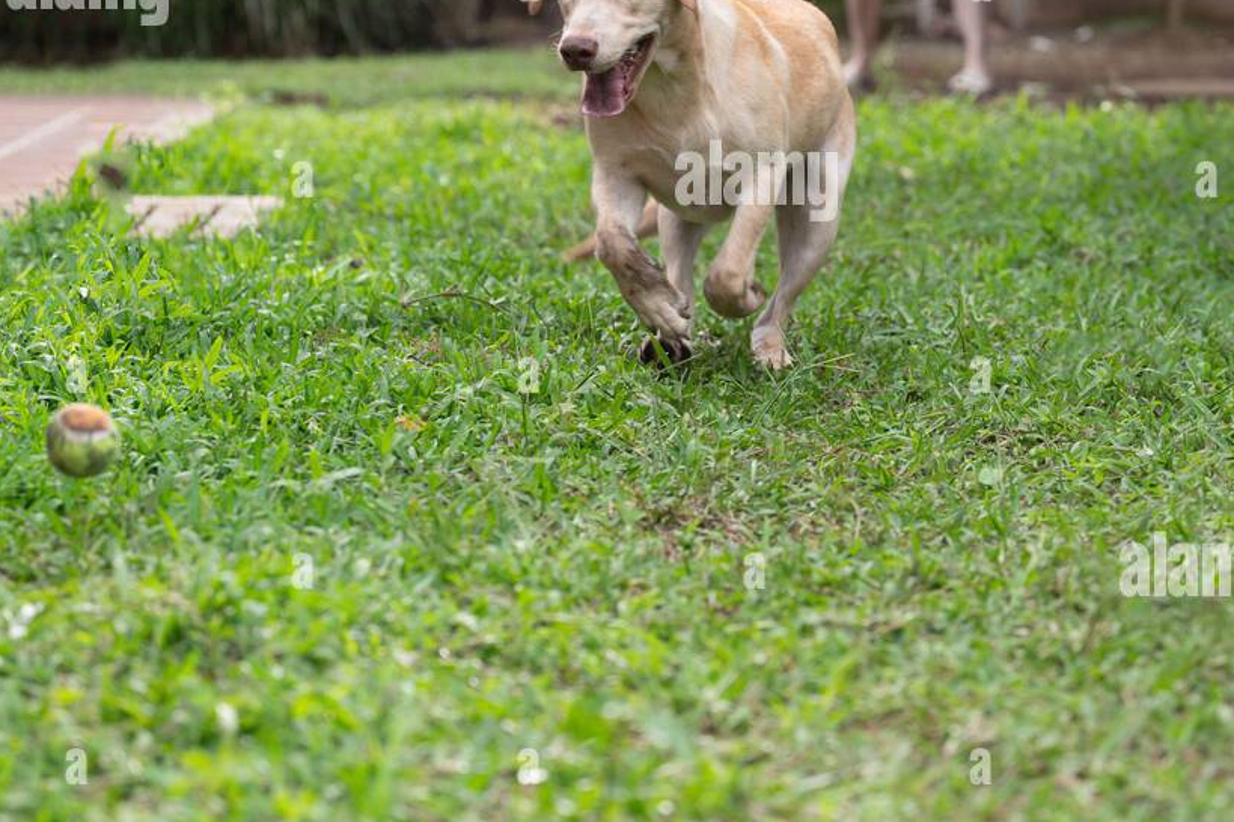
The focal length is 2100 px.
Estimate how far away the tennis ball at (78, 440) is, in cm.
350.2
